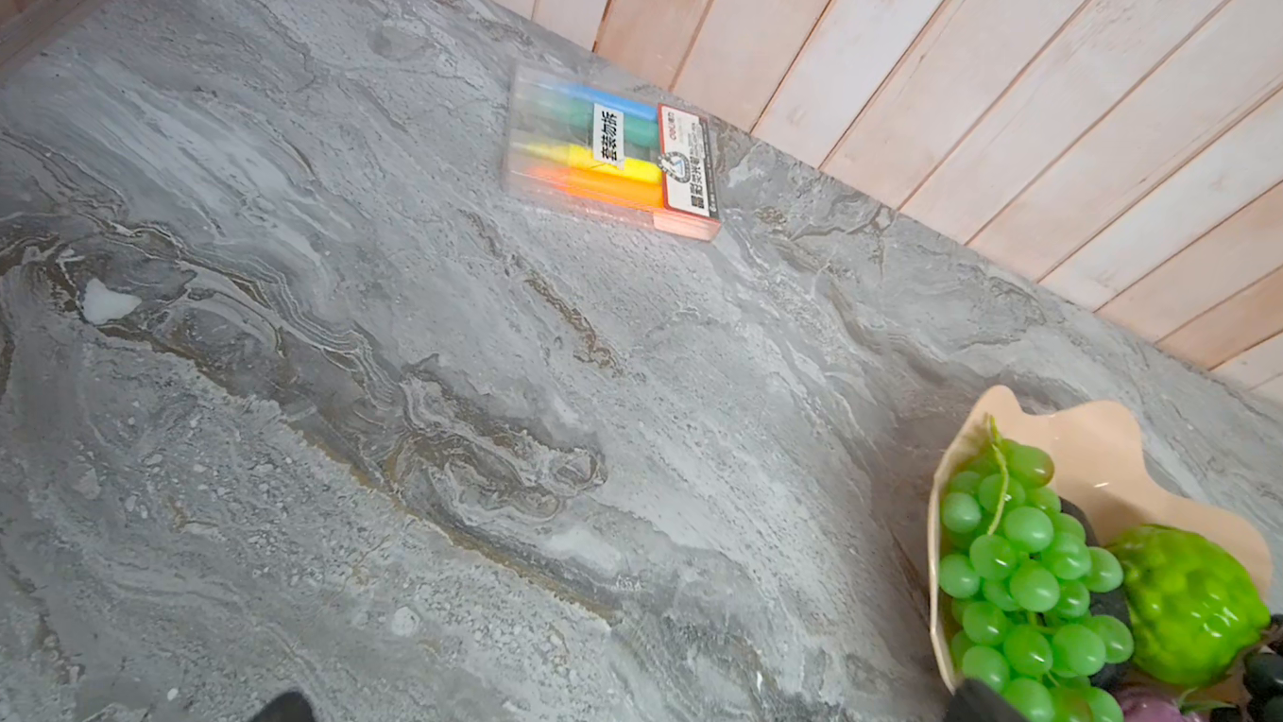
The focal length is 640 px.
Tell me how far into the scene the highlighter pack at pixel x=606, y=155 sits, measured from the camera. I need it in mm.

387 millimeters

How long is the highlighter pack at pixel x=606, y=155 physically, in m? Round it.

0.13 meters

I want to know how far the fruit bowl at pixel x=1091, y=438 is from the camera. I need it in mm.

353 millimeters

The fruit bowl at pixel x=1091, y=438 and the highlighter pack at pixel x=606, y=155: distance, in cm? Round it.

32 centimeters

